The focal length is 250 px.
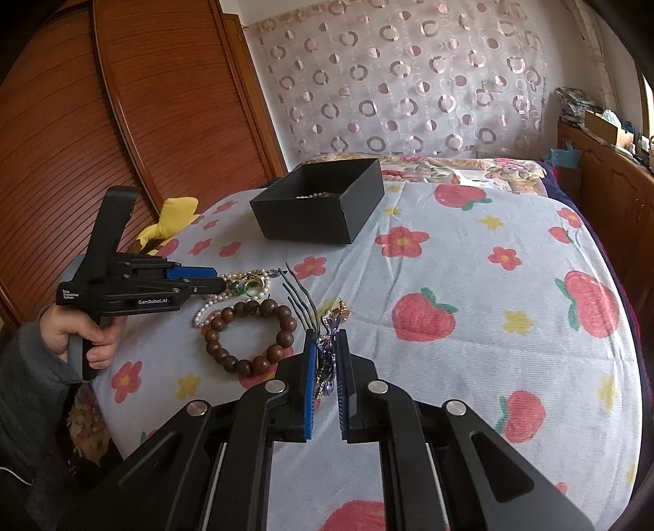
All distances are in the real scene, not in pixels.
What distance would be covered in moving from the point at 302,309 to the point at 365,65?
2.062 metres

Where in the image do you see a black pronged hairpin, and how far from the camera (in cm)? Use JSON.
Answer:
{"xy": [301, 298], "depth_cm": 22.3}

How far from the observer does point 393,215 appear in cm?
29.4

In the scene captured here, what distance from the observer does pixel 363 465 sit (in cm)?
10.9

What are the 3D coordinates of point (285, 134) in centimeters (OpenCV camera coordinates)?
(-37.7, -132.3, 208.2)

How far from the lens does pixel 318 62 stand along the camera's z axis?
1499 millimetres

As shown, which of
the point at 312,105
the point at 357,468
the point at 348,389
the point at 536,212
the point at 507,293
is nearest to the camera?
the point at 348,389

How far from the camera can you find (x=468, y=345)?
0.147 metres

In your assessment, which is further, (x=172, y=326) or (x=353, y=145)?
(x=353, y=145)

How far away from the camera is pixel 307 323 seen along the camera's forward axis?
19.7cm

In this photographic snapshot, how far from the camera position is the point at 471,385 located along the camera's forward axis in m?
0.126

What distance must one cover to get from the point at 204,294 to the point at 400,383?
0.665 ft

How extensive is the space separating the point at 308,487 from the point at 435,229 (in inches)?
10.23

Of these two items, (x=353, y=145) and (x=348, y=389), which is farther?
(x=353, y=145)

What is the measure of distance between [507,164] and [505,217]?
3.497 ft

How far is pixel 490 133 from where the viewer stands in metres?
1.399

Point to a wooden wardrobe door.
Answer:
(127, 121)

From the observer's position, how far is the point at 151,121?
25.70 inches

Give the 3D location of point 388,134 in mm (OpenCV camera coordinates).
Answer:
(511, -1149, 1773)
